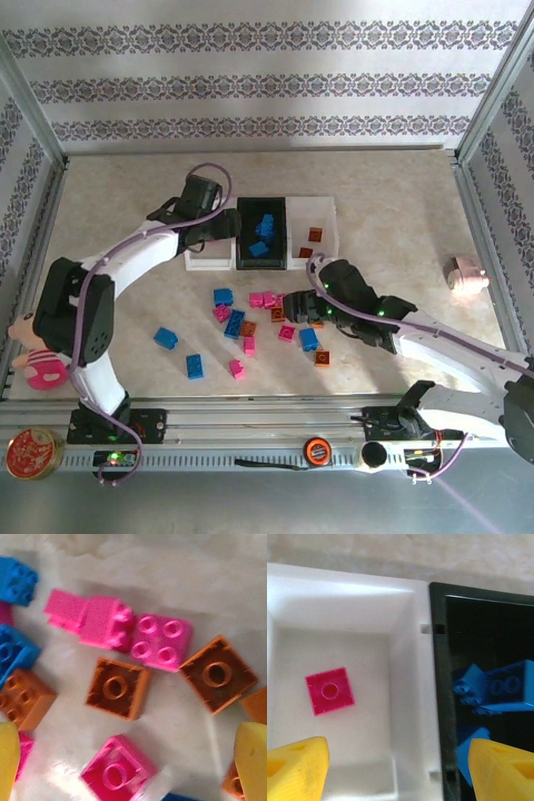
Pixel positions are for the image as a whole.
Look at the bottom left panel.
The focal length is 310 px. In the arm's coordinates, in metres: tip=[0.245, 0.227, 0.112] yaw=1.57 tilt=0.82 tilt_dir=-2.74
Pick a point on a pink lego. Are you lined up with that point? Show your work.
Pink lego: at (119, 772)
Spot straight below the gripper: (192, 725)
Gap right in the picture ≈ -0.040 m
Gap up in the picture ≈ -0.025 m
Picture right, in the arm's axes = (cos(yaw), sin(yaw)) = (cos(1.57), sin(1.57)) = (0.001, 1.000)
Picture up, in the arm's axes = (-sin(yaw), cos(yaw)) = (-1.000, 0.001)
Move = gap right * picture right + gap up * picture up = -0.040 * (0.001, 1.000) + (-0.025) * (-1.000, 0.001) = (0.025, -0.040) m
Target = tip + move = (0.245, 0.227) + (0.025, -0.040) = (0.270, 0.187) m
Length of the move = sqrt(0.025^2 + (-0.040)^2) = 0.047 m
Lined up (within 0.02 m)? 0.047 >= 0.02, so no
